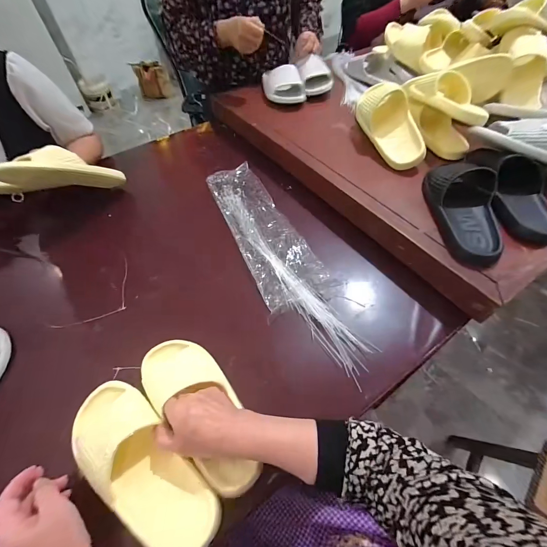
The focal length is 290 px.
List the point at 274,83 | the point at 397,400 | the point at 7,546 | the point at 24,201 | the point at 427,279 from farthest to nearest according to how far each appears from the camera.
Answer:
the point at 397,400
the point at 274,83
the point at 24,201
the point at 427,279
the point at 7,546

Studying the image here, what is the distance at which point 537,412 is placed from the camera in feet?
3.648

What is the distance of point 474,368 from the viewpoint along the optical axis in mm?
1259

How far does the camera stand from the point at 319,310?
0.532 metres

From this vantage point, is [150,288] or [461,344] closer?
[150,288]

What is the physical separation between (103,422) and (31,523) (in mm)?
112

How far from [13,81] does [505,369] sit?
1.891 metres

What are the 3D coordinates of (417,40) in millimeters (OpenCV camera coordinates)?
(442, -717, 878)

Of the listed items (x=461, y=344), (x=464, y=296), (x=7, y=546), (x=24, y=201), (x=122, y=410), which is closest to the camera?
(x=7, y=546)

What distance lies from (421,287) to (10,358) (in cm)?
76.7

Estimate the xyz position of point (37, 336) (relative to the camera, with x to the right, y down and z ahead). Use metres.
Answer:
(-0.436, 0.116, 0.526)

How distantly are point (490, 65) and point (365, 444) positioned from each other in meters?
0.944

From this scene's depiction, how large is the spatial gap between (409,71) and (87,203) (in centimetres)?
111.6

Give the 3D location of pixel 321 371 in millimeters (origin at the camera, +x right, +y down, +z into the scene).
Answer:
(80, 162, 473)

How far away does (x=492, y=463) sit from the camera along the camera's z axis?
3.534ft

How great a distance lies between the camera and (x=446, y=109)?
668 millimetres

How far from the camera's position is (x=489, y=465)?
107.4 cm

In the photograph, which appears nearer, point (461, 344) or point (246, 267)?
point (246, 267)

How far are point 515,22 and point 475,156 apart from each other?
0.440m

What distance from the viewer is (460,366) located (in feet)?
4.216

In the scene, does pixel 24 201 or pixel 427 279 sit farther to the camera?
pixel 24 201

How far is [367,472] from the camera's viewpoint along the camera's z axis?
324 mm

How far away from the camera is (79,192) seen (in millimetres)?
896
